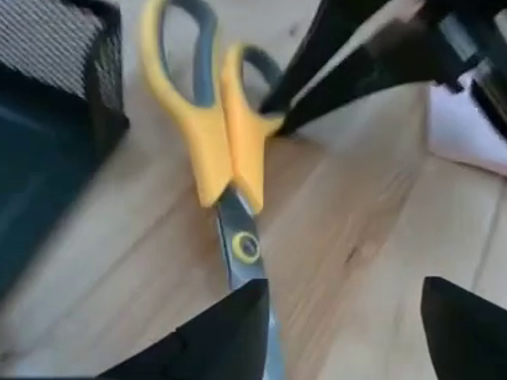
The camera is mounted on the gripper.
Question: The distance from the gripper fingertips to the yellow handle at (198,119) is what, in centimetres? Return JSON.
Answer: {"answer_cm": 9}

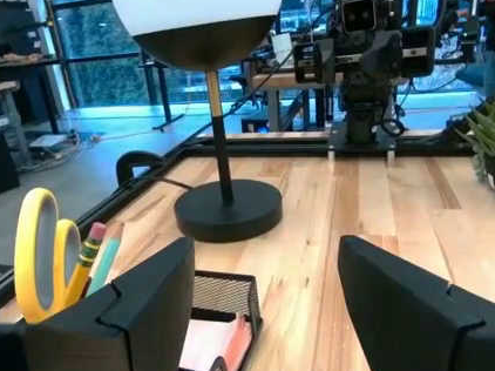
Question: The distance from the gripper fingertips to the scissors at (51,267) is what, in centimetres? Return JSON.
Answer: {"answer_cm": 15}

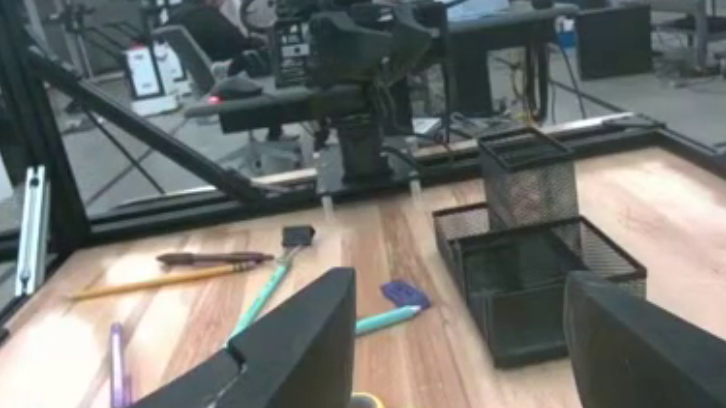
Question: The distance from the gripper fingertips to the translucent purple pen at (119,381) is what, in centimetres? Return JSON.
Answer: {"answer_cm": 43}

